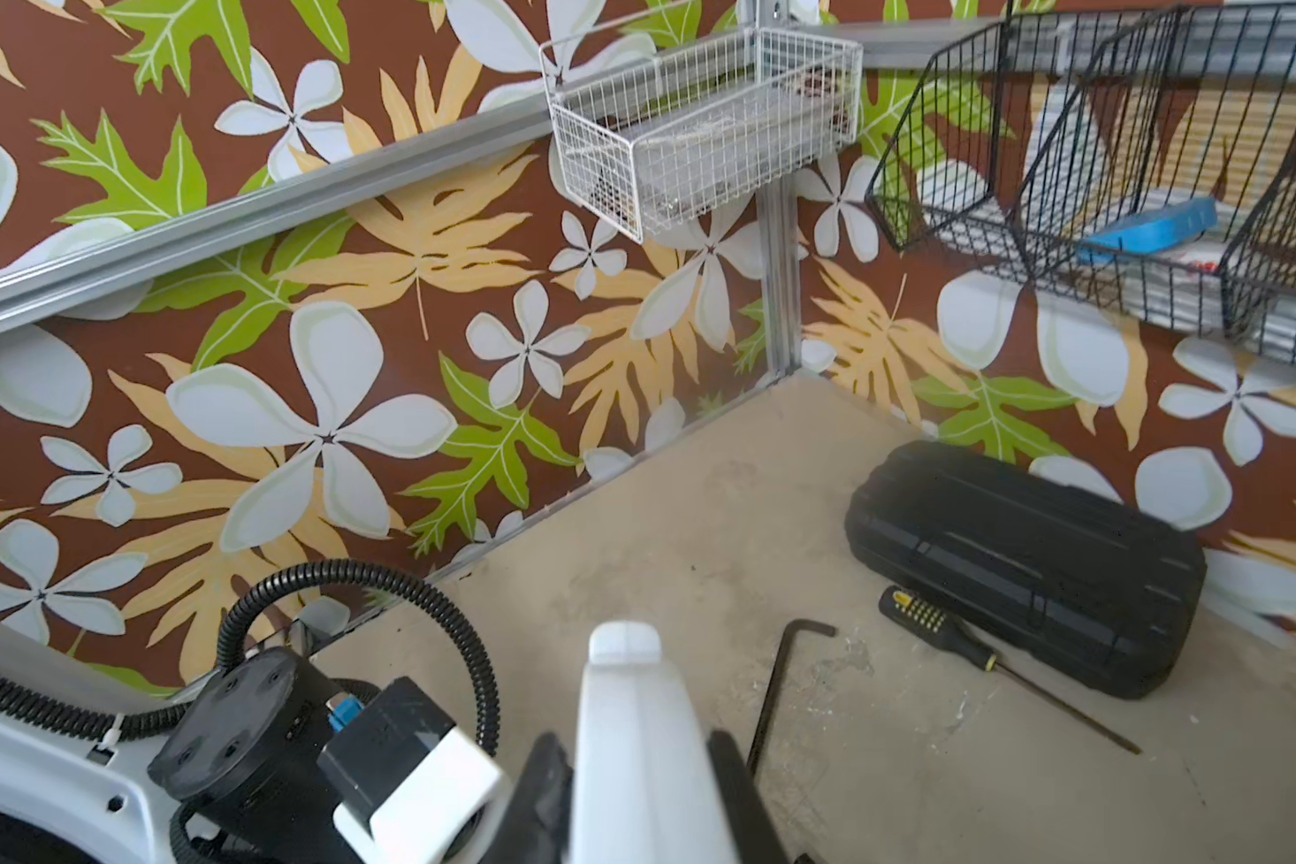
The estimated width of the black case is 6 inches.
When the white nozzle and the black case are compared by camera distance, the farther is the black case.
The real-world distance between the white nozzle @ [641, 772] and the black case @ [1022, 561] is approximately 20 inches.
